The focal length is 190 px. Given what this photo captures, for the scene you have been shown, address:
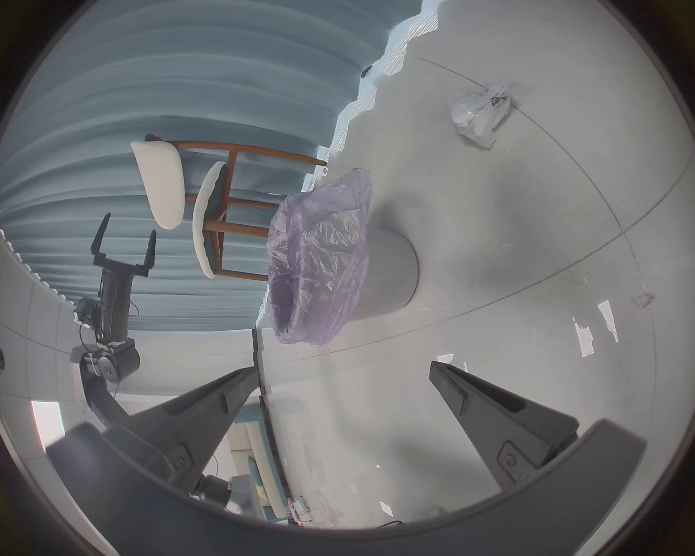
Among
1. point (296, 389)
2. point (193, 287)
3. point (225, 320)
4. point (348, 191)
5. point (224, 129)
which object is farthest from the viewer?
point (225, 320)

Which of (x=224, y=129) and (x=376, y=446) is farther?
(x=224, y=129)

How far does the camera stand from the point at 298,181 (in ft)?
2.892

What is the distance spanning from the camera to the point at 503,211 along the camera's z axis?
0.709ft

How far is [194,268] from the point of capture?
121.4 centimetres

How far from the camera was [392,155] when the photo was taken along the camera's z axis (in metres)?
0.410

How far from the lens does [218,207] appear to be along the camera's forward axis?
569mm

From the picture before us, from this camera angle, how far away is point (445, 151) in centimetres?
29.1

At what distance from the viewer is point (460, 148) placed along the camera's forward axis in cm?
26.3

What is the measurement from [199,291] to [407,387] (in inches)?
77.76

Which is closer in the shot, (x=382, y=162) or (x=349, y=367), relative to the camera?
(x=382, y=162)

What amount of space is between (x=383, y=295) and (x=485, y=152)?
29.8 cm

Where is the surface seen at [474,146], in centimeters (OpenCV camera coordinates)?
(21.7, -22.3, 23.9)

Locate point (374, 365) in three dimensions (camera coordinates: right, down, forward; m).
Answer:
(0.073, 0.226, 0.457)

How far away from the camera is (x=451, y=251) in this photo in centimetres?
29.5

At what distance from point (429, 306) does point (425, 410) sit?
8.48 inches

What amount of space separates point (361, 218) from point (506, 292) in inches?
9.03

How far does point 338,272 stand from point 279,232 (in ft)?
0.721

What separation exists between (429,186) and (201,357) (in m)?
3.922

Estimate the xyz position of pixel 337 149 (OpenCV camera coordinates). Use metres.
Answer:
(-0.035, -0.512, 0.661)

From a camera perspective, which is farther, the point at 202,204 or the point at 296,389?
the point at 296,389

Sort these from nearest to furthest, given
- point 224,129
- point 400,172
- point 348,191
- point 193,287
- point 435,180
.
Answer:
point 348,191, point 435,180, point 400,172, point 224,129, point 193,287

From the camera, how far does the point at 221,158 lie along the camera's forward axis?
2.210 feet
